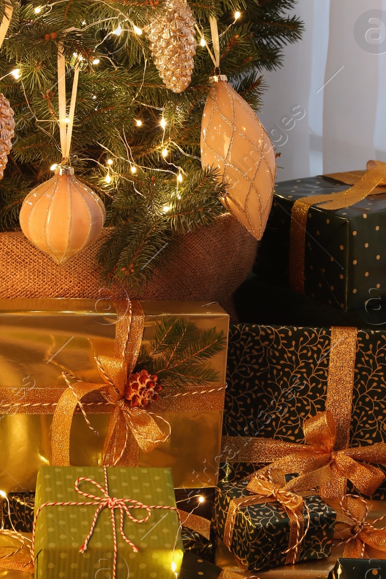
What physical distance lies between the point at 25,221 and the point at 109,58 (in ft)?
0.92

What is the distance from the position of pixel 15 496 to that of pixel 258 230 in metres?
0.40

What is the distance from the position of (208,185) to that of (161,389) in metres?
0.23

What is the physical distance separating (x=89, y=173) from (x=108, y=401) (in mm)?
309

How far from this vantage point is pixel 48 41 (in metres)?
1.09

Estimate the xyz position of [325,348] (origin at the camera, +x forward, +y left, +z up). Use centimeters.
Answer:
(126, -16, -7)

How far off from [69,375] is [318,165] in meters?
1.08

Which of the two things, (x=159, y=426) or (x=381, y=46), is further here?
(x=381, y=46)

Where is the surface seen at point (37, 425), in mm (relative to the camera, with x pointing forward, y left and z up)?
(1173, 170, -146)

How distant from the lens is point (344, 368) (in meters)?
1.26

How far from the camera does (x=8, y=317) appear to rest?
1.15 meters

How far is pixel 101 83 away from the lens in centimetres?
121

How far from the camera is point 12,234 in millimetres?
1294

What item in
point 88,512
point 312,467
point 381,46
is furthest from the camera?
point 381,46

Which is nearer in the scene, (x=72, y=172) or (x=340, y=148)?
(x=72, y=172)

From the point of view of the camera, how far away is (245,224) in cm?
120

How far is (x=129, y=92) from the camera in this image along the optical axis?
1.24 m

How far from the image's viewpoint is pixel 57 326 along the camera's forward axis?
45.6 inches

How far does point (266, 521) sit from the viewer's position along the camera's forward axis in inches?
43.3

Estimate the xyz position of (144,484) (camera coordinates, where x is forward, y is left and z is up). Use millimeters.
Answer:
(1088, 48, -195)

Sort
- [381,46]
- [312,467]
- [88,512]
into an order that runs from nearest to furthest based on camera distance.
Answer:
[88,512] < [312,467] < [381,46]

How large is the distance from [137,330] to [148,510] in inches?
8.0
